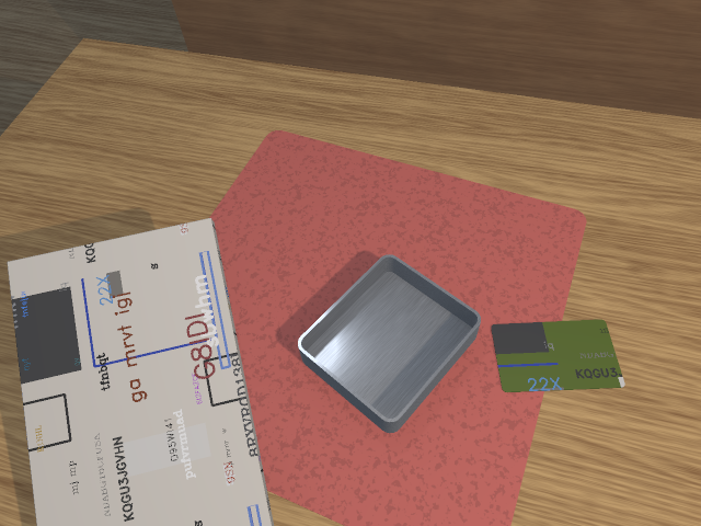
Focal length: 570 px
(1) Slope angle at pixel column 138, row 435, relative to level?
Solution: 21 deg.
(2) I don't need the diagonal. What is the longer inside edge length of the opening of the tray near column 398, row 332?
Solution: 10.1 centimeters.
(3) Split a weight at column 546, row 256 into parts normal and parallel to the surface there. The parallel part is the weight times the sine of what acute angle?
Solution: 0 deg.
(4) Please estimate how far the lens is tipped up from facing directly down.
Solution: 34 deg.
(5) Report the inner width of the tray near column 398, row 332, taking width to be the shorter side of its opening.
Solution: 8.7 centimeters.
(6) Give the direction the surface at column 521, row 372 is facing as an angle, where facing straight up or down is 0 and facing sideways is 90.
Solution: 0 deg.
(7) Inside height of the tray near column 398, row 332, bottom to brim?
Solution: 2.1 centimeters.
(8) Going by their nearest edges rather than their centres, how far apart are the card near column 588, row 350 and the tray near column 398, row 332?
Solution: 1.1 centimeters.
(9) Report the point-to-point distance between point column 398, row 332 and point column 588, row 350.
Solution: 13.9 centimeters.
